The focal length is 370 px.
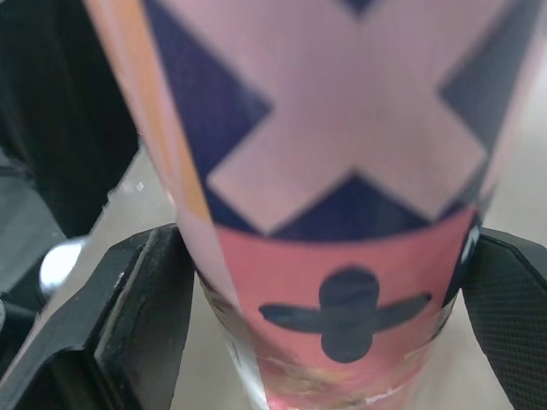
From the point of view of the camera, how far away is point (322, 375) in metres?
0.07

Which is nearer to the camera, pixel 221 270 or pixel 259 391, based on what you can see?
pixel 221 270

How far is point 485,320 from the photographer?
0.08 metres

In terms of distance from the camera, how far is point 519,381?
67mm

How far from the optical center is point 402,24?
4.0cm

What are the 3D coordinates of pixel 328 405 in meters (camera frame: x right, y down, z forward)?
(0.012, 0.044, 0.080)

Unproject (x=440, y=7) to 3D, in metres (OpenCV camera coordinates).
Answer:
(0.019, -0.022, 0.040)

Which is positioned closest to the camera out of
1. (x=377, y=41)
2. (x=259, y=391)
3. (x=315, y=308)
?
(x=377, y=41)

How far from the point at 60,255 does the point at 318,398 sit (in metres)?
0.36

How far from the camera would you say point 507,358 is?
0.229ft

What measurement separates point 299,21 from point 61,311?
57mm

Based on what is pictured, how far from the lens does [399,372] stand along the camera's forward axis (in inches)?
3.09

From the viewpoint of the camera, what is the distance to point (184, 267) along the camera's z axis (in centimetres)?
8.2

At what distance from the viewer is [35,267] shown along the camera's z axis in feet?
1.20

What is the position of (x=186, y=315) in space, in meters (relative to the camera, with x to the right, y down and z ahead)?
(-0.019, 0.024, 0.081)

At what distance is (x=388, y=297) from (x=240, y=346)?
3.4 centimetres

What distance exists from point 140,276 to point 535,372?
2.84 inches

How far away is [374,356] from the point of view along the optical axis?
2.77 inches

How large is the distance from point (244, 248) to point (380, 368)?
41mm

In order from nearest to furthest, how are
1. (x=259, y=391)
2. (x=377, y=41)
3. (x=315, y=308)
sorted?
(x=377, y=41), (x=315, y=308), (x=259, y=391)

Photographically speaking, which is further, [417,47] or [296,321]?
[296,321]

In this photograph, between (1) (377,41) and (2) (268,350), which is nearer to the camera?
(1) (377,41)
